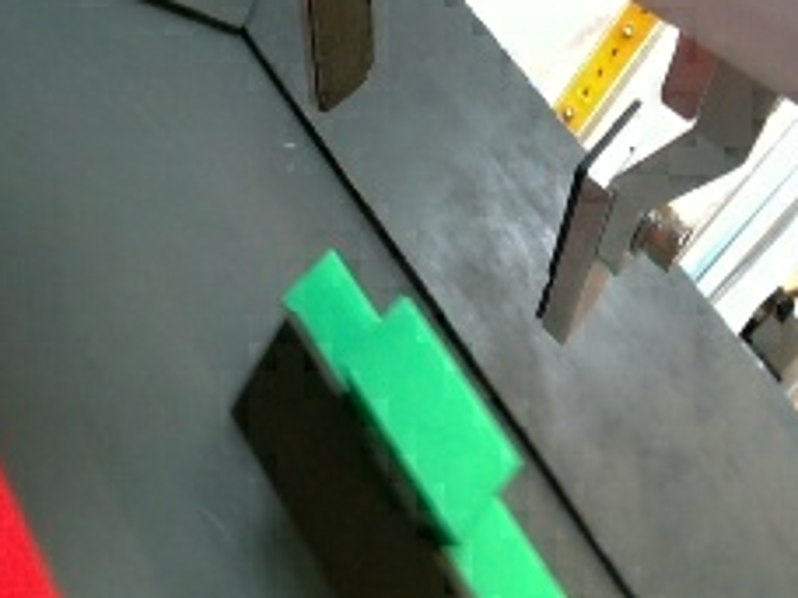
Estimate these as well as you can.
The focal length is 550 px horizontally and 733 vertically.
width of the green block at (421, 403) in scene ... 32 mm
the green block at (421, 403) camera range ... 190 mm
